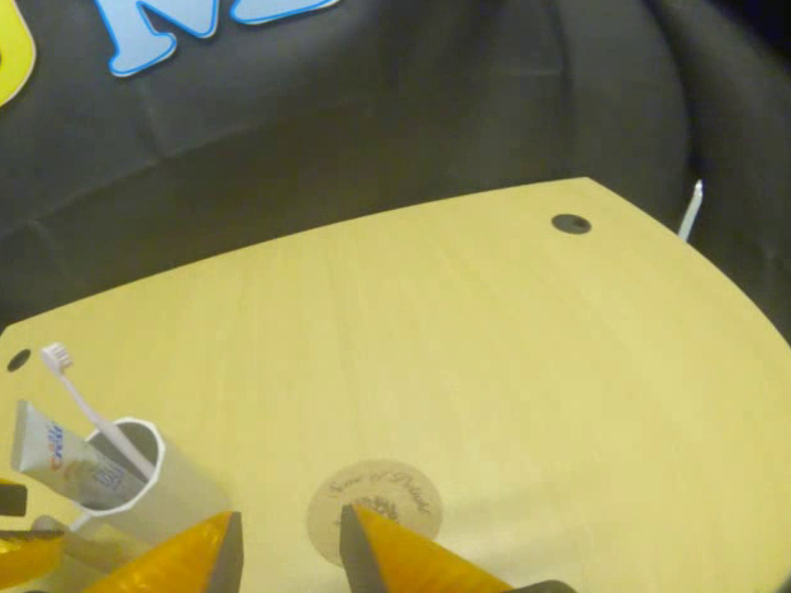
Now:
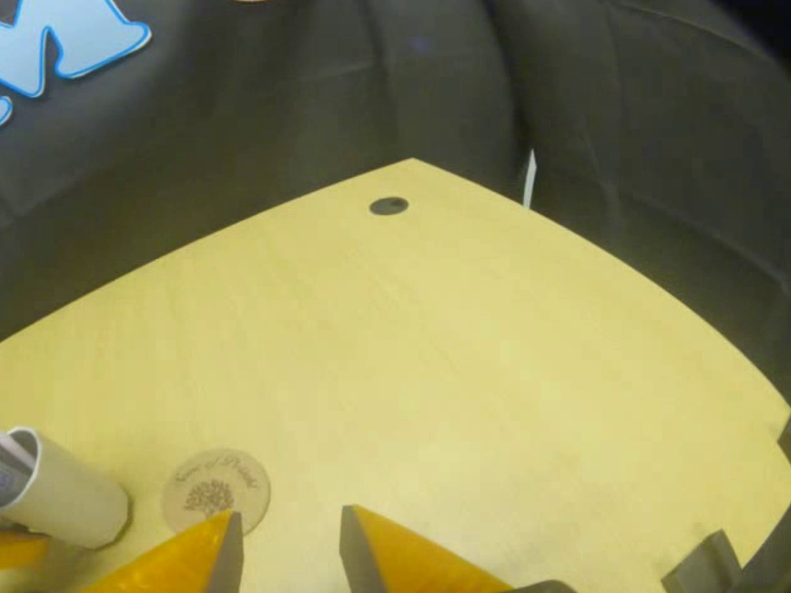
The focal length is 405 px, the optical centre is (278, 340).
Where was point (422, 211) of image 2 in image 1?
[604, 237]
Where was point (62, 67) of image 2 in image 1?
[239, 12]
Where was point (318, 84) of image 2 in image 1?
[508, 79]
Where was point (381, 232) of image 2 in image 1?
[563, 249]
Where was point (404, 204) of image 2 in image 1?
[586, 225]
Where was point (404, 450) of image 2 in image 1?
[583, 495]
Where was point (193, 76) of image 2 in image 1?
[383, 45]
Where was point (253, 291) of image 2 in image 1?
[430, 285]
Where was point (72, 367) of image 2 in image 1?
[206, 330]
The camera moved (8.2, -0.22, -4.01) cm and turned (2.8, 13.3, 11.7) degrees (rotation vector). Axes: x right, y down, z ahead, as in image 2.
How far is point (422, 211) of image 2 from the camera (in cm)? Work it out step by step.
Match in image 1: (604, 237)
Lens distortion: too large to triangulate
Depth ≈ 51.4 cm
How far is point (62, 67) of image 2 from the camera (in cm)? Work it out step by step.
Match in image 1: (239, 12)
Lens distortion: too large to triangulate
Depth ≈ 40.9 cm
